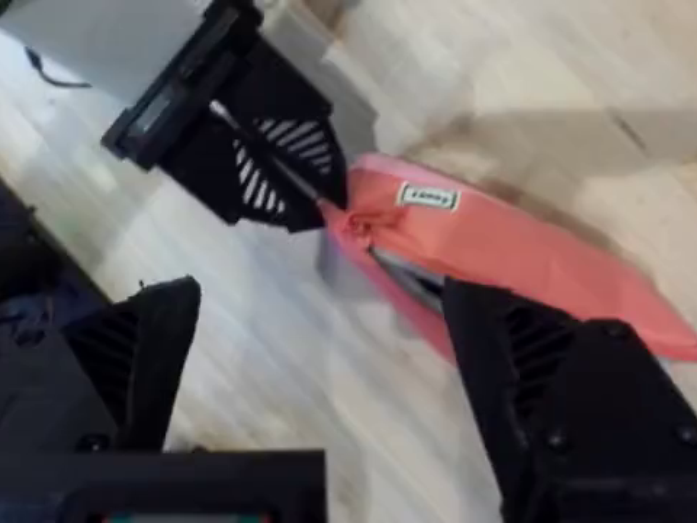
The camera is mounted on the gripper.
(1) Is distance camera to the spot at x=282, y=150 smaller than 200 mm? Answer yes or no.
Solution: no
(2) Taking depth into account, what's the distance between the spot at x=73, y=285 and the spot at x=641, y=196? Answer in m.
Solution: 0.441 m
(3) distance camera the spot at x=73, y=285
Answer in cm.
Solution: 44.9 cm
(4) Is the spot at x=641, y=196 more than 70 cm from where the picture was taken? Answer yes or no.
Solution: no
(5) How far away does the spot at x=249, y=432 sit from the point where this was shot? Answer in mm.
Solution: 453 mm
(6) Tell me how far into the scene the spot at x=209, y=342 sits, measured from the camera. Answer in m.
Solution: 0.442 m
